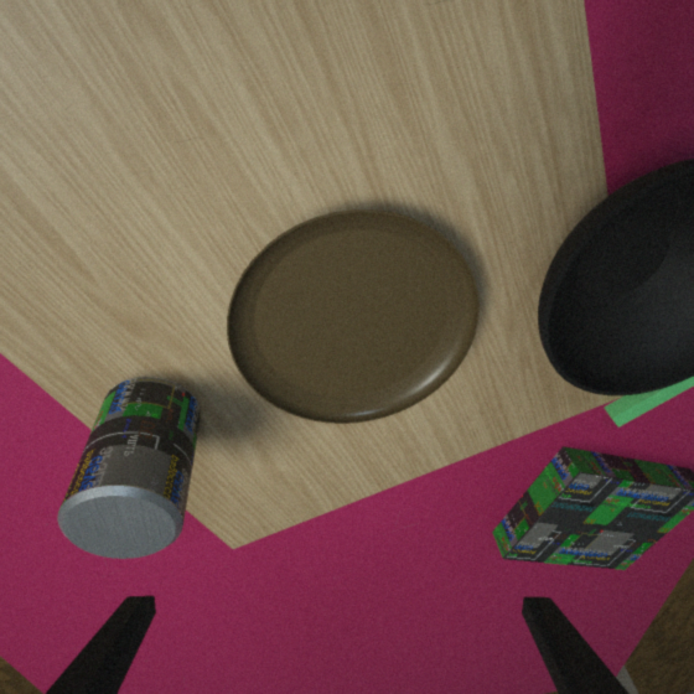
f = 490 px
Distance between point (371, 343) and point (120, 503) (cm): 20.1 cm
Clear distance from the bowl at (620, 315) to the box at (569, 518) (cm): 12.4 cm
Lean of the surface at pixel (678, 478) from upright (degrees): 0 degrees
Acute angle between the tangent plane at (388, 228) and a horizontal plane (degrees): 20 degrees
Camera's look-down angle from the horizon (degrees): 53 degrees
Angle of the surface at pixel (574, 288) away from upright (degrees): 59 degrees
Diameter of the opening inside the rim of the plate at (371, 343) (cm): 18.0 cm
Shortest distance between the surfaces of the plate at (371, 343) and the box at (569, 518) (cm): 17.9 cm
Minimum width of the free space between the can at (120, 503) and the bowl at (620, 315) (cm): 25.6 cm
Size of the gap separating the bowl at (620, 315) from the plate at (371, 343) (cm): 4.0 cm
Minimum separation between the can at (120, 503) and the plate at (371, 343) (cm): 4.8 cm
